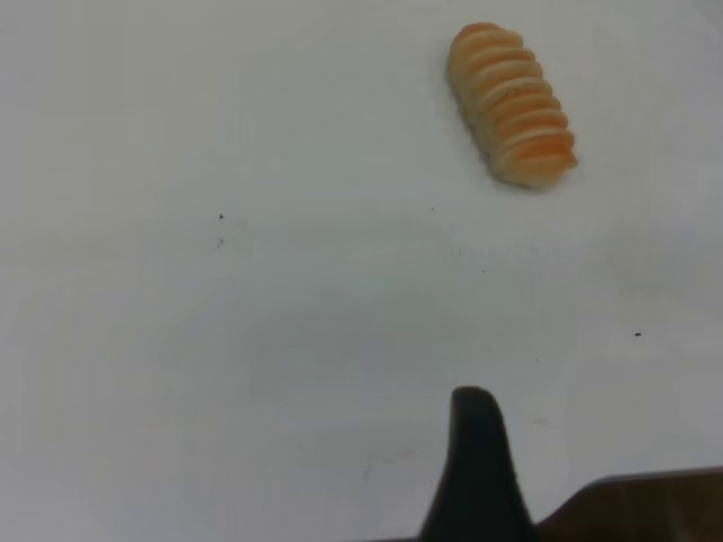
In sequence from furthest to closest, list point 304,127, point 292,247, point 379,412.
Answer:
point 304,127 > point 292,247 > point 379,412

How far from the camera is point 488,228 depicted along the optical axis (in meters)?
0.493

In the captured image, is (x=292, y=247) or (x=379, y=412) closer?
(x=379, y=412)

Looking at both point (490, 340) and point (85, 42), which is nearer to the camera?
point (490, 340)

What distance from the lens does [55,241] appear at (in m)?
0.490

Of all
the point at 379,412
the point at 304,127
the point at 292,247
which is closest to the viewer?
the point at 379,412

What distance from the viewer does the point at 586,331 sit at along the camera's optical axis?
0.456 m

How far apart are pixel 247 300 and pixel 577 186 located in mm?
252

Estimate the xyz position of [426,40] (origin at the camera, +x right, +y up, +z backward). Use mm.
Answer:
(47, 199, -576)

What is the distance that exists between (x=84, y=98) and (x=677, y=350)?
18.57 inches

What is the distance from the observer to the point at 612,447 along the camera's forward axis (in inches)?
16.48

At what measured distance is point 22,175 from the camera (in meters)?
0.515

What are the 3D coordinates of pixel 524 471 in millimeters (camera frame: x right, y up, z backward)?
(92, -114, -412)

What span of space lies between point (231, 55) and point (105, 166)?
5.44 inches

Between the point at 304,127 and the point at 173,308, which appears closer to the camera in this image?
the point at 173,308

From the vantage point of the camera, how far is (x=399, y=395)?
43.6 centimetres

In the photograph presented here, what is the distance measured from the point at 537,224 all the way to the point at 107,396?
0.311m

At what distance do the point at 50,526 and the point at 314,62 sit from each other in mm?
384

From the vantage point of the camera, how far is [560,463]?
414 millimetres

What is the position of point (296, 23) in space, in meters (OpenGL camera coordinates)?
(-0.061, 0.215, -0.584)

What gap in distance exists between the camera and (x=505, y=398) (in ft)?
1.424

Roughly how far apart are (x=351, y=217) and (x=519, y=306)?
13.4 cm

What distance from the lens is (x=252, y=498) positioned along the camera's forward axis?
1.337 feet
